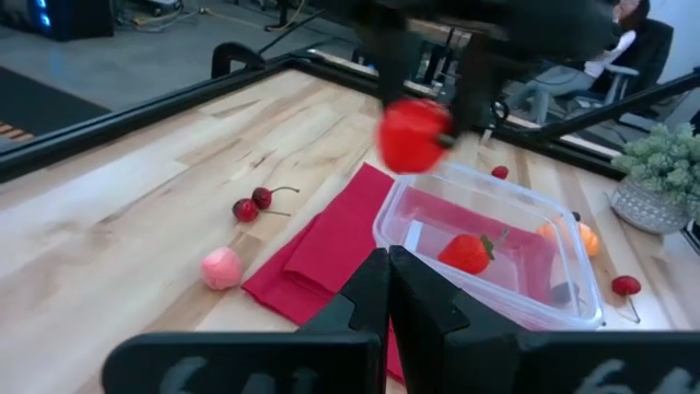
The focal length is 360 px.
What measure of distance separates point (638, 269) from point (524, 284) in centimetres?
20.5

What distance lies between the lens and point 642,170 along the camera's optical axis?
1.635ft

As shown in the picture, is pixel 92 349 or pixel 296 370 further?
pixel 92 349

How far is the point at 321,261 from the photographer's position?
314mm

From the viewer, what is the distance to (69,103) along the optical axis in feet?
6.556

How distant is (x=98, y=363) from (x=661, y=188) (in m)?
0.652

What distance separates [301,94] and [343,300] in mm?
633

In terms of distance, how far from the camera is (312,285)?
0.294m

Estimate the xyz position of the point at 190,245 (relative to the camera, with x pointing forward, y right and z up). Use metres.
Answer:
(0.305, -0.141, -0.039)

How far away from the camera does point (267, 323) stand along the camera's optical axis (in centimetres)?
26.3

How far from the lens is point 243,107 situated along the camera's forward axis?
0.551 metres

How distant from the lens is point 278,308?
27.1 cm

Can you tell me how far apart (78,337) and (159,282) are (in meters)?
0.058

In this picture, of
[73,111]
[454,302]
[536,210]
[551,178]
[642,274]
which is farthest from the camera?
[73,111]

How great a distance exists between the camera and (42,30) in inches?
106.21

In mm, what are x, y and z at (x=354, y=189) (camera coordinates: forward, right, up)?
(428, 2, 12)

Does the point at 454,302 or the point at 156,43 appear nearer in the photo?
the point at 454,302

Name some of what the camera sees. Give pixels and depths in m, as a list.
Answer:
- strawberry (468, 252): 0.314 m
